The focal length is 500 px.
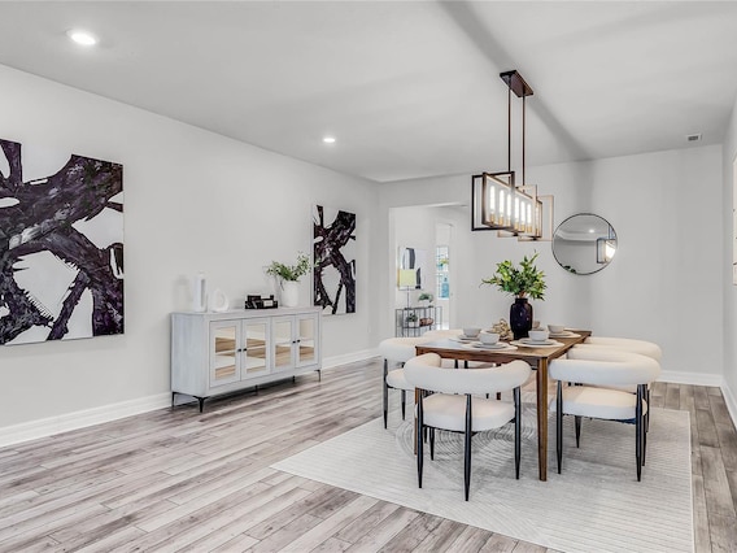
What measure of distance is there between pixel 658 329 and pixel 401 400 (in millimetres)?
3200

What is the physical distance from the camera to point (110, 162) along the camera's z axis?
4099mm

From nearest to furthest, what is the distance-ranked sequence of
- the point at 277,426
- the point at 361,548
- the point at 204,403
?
the point at 361,548
the point at 277,426
the point at 204,403

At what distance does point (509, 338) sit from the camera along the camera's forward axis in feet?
11.7

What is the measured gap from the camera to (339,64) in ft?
10.9

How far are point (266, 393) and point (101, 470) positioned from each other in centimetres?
202

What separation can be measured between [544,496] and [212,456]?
204 centimetres

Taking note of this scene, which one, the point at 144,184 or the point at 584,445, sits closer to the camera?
the point at 584,445

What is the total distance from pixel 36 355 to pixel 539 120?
4.41 meters

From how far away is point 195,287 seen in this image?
462 centimetres

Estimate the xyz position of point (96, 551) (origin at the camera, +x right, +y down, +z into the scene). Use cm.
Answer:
(-114, 115, 214)

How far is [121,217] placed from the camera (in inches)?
163

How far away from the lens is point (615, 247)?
5.73m

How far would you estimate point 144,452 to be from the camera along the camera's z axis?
3353 mm

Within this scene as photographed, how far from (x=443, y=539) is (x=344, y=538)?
0.43m

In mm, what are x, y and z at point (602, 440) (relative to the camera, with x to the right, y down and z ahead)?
(1648, 1155, 3461)

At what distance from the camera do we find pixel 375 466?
3041 millimetres

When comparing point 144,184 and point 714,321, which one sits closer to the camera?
point 144,184

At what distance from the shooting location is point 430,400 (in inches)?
114

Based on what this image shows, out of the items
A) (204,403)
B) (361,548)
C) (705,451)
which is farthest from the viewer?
(204,403)

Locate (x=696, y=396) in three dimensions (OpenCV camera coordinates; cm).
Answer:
(317, 116, 473)

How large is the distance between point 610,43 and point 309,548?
3176 mm
